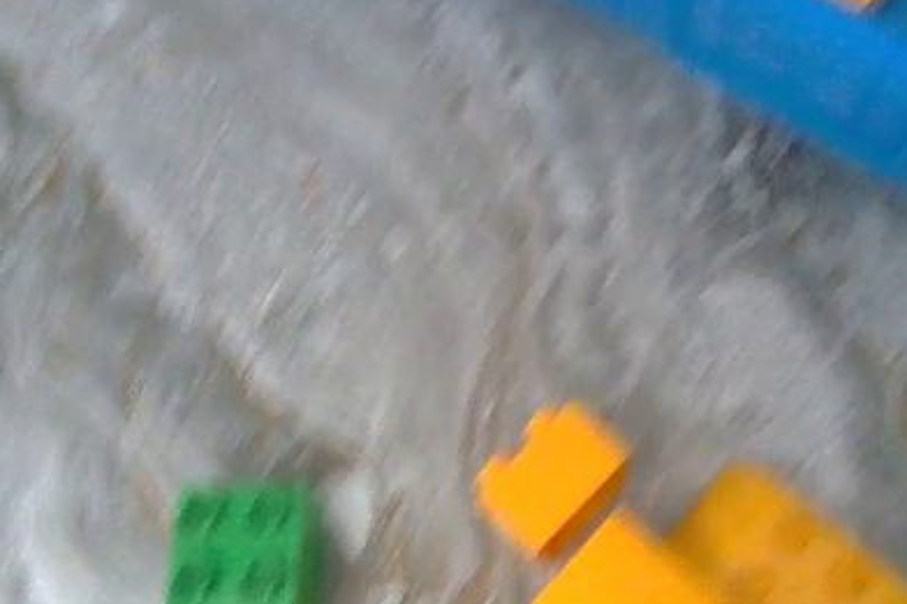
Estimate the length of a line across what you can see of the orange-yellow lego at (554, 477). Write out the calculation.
Actual size ~ 3.3 cm
Opposite edges: (502, 530), (605, 427)
Size in pixels = sqrt((605 - 502)**2 + (530 - 427)**2) = 146 px
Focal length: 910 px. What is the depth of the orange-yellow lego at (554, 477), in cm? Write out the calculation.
Distance from the camera = focal length * actual size / size in pixels = 910 * 3.3 / 146 = 20.6 cm
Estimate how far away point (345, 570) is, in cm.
23.3
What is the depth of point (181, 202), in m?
0.263
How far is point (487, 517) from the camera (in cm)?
23.7
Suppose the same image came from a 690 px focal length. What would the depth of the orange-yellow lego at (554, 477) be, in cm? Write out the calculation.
Distance from the camera = focal length * actual size / size in pixels = 690 * 3.3 / 146 = 15.6 cm
